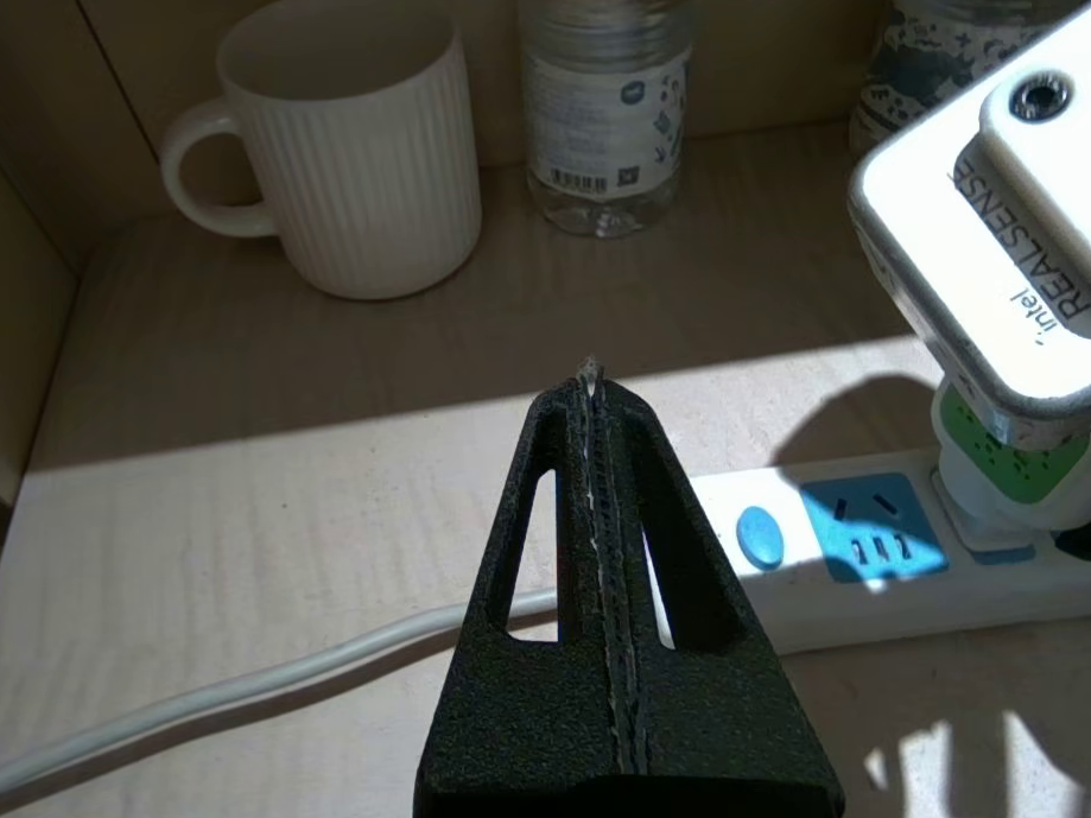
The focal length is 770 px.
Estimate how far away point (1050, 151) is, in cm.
10.1
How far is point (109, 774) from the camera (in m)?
0.225
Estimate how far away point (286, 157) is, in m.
0.285
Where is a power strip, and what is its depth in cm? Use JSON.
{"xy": [874, 541], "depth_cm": 21.2}
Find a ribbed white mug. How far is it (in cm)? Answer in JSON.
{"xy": [353, 151], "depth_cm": 28.4}
